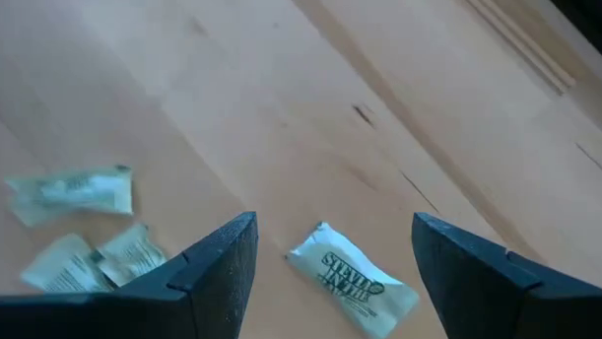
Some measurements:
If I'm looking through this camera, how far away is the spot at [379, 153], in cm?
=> ~16.0cm
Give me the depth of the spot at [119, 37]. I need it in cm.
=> ~17.0cm
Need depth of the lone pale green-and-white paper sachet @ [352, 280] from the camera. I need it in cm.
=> ~15.3cm
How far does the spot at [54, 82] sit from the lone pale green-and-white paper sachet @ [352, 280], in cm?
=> ~18.6cm
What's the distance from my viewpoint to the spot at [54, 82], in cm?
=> ~17.2cm
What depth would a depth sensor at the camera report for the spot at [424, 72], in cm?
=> ~15.9cm
